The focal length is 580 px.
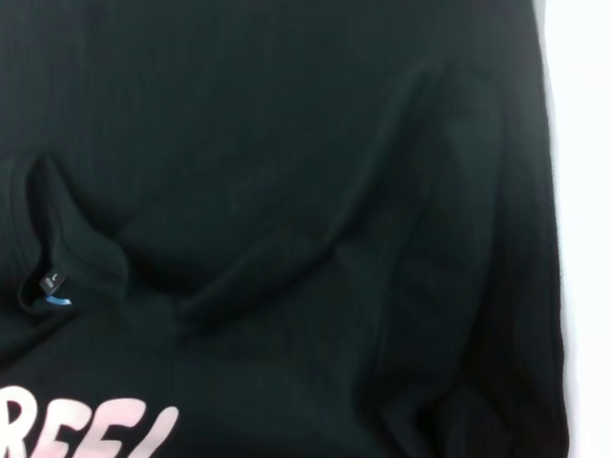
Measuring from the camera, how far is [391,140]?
35.6cm

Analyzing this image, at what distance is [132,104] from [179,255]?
10.6 cm

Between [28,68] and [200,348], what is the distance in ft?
0.75

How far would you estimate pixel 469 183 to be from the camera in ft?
1.12

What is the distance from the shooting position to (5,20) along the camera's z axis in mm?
415

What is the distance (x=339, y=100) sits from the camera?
372 millimetres

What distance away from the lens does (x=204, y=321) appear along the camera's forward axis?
13.85 inches

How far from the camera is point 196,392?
1.128 ft

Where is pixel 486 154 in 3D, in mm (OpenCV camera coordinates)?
(104, -45, 344)

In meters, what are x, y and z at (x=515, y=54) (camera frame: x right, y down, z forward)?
(0.123, -0.106, 0.352)

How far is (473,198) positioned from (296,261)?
11.1 cm

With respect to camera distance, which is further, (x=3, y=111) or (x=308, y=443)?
(x=3, y=111)

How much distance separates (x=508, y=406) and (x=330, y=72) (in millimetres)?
229

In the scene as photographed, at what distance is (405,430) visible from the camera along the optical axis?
326 mm

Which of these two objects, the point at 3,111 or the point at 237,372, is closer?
the point at 237,372

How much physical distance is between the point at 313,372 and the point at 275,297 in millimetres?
51

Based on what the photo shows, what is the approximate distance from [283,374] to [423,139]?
165 mm

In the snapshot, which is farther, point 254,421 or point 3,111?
point 3,111

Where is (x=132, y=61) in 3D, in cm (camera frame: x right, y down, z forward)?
(-11.6, -10.9, 37.7)

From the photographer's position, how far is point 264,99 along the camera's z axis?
1.222ft

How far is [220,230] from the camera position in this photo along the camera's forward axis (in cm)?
36.2
